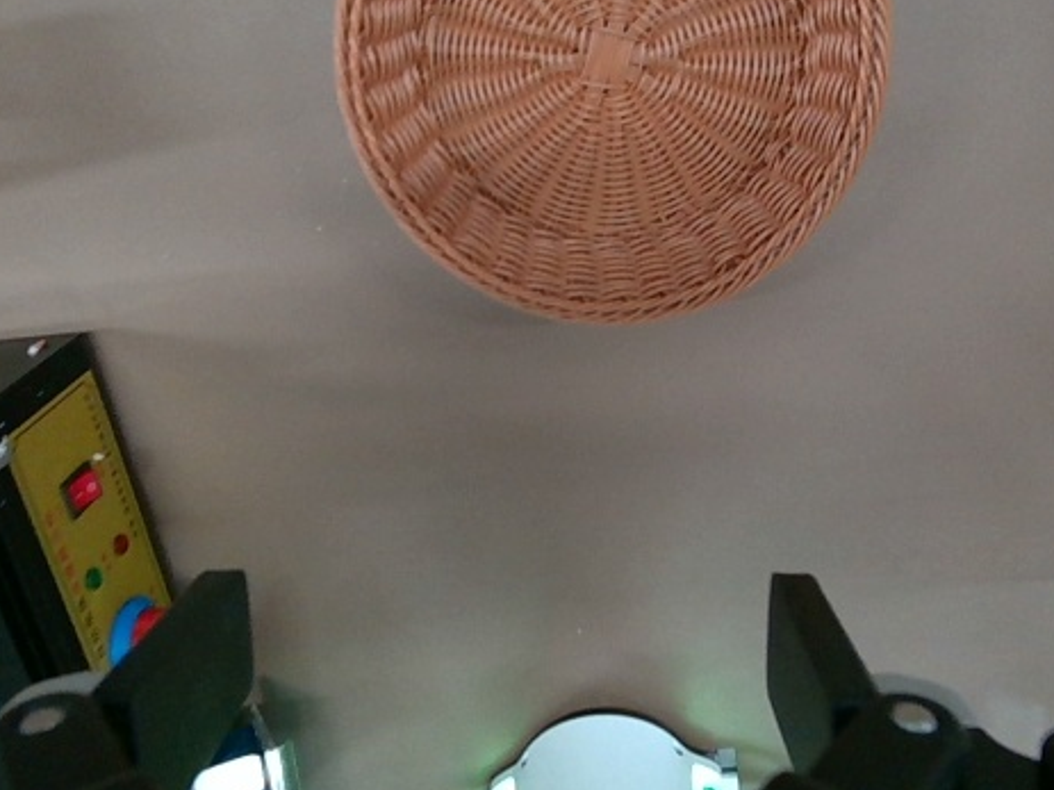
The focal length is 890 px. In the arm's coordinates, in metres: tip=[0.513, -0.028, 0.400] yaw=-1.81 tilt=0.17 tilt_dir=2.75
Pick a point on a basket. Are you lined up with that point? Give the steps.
Basket: at (615, 30)
Going straight down, the gripper lands at: (574, 176)
Offset right in the picture ≈ 0.025 m
Offset up in the picture ≈ 0.084 m
Picture right, in the arm's axes = (cos(yaw), sin(yaw)) = (cos(-1.81), sin(-1.81)) = (-0.237, -0.972)
Picture up, in the arm's axes = (-sin(yaw), cos(yaw)) = (0.972, -0.237)
Move = offset right · picture right + offset up · picture up = 0.025 · (-0.237, -0.972) + 0.084 · (0.972, -0.237) = (0.076, -0.044) m
Goal = tip + move = (0.513, -0.028) + (0.076, -0.044) = (0.589, -0.072) m
Length of the move = √(0.076² + (-0.044)²) = 0.088 m
Lined up (within 0.02 m)? 0.088 ≥ 0.02, so no
